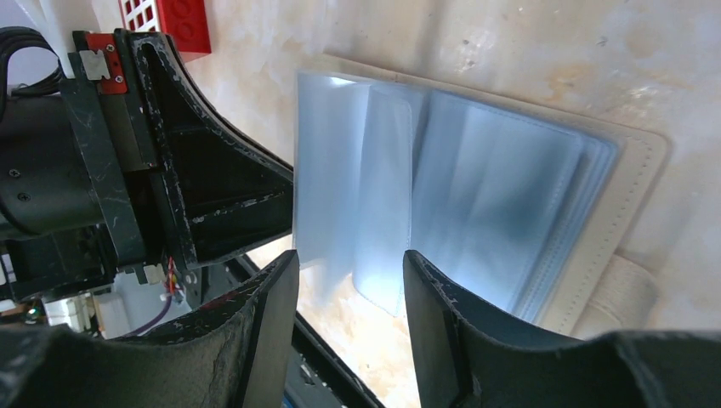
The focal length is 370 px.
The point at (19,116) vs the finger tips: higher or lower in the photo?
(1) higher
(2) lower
1
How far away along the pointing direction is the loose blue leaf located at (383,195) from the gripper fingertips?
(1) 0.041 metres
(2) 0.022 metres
2
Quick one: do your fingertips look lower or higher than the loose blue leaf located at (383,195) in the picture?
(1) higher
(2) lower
2
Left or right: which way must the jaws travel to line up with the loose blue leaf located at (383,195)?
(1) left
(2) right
2
